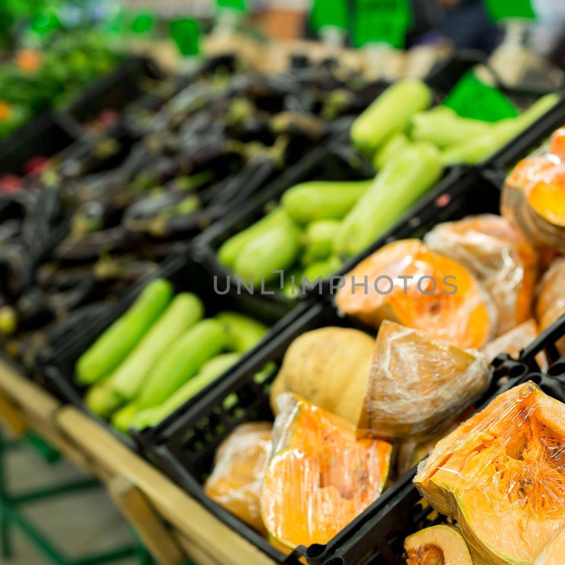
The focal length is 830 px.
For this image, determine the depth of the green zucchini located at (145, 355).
about 104.8 cm

